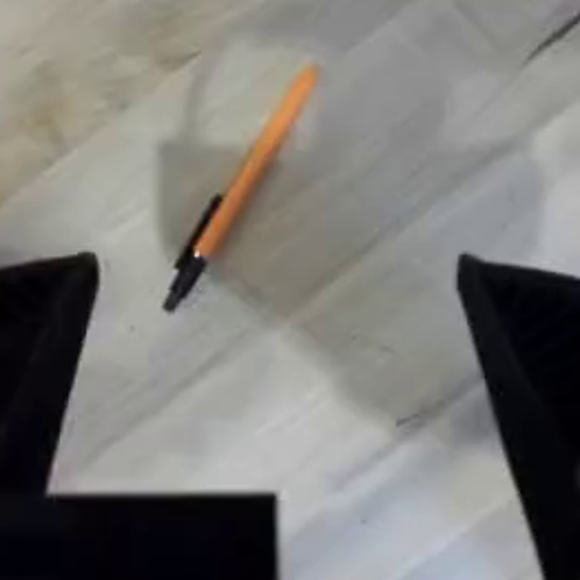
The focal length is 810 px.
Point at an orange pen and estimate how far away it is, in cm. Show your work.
Pixel: (222, 211)
Endpoints: (164, 309), (310, 66)
Size in pixels = √((310 - 164)² + (309 - 66)²) = 283 px
Actual size ≈ 14.6 cm
Depth = focal length × actual size / size in pixels = 810 × 14.6 / 283 = 41.8 cm
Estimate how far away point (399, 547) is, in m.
0.425
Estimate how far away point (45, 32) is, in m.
0.423
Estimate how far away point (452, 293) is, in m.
0.420
